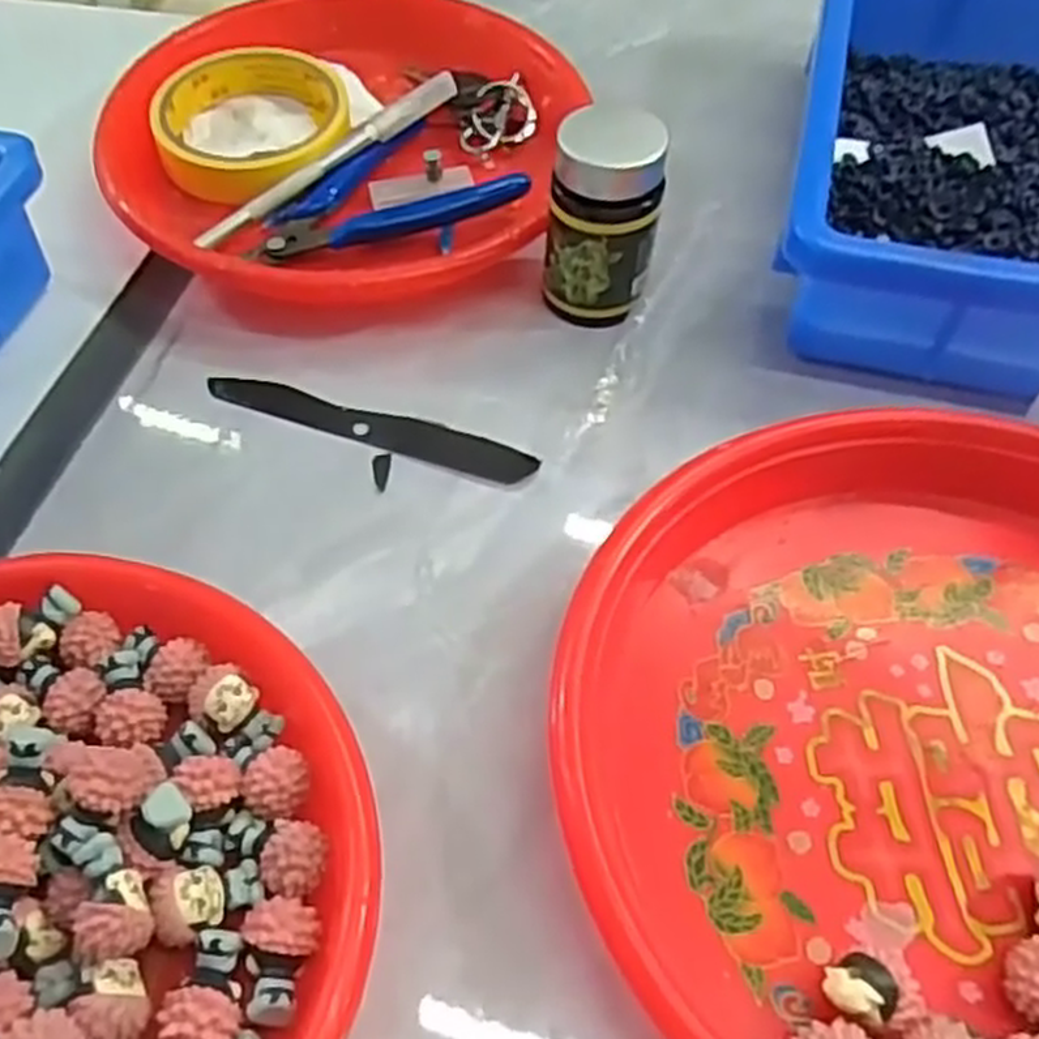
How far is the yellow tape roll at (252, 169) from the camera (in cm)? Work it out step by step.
Opposite edges: (148, 125), (351, 125)
True span ≈ 9.4 cm
Span in the image = 351 − 148 = 203 px
Focal length ≈ 990 px
Depth = focal length × true span ÷ span in the image = 990 × 9.4 ÷ 203 = 45.8 cm
